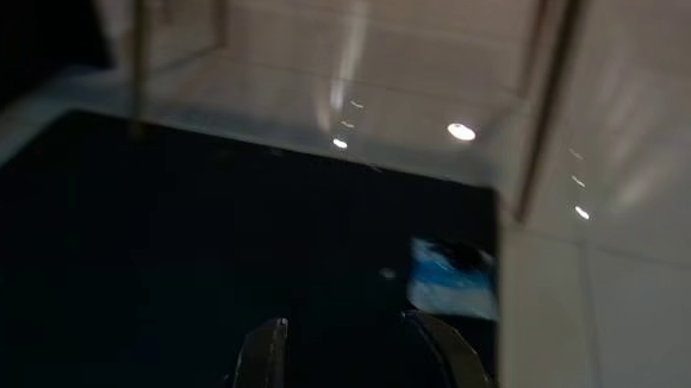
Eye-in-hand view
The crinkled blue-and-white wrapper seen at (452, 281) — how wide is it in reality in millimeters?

174 millimeters.

